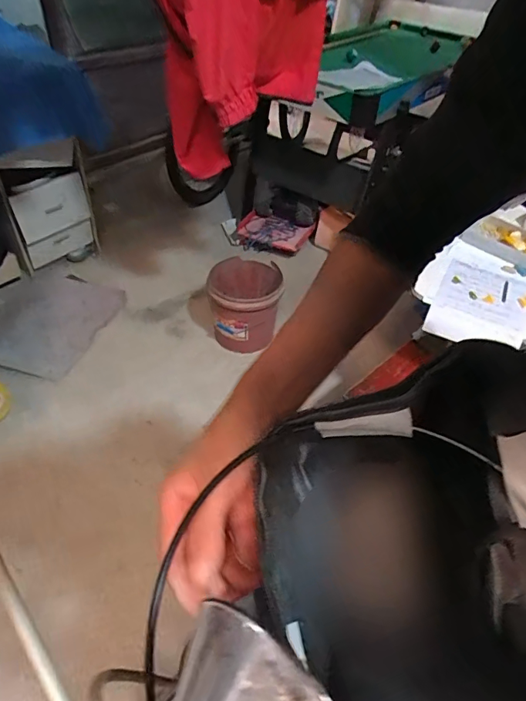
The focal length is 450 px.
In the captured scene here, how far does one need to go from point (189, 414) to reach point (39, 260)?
3.511ft

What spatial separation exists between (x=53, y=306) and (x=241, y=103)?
3.707ft

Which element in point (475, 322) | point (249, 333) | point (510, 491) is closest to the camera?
point (510, 491)

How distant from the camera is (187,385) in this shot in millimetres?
1573

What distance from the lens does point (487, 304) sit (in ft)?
3.67

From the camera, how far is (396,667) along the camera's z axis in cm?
29.4

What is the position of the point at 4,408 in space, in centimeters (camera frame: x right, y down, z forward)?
(-79.1, 17.8, 137.6)

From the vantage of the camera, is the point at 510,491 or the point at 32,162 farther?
the point at 32,162

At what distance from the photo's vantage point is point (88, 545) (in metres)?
1.13

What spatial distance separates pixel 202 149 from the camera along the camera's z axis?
47.59 inches

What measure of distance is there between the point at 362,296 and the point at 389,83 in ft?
5.21

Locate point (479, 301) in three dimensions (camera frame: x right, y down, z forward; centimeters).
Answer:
(54.0, -12.2, 112.3)

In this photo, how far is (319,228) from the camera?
2285mm

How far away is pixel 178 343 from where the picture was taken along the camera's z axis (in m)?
1.73

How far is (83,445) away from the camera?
4.402 ft

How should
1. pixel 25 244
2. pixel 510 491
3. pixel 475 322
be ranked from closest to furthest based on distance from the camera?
pixel 510 491, pixel 475 322, pixel 25 244

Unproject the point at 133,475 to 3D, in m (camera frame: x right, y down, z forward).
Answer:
(-0.378, 0.365, 1.310)

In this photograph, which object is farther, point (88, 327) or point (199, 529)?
point (88, 327)

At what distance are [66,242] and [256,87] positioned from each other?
1.38 meters

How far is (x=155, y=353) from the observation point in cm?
166.2

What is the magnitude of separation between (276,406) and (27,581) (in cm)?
99.7

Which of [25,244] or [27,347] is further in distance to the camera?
[25,244]

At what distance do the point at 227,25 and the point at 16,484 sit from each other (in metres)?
1.17
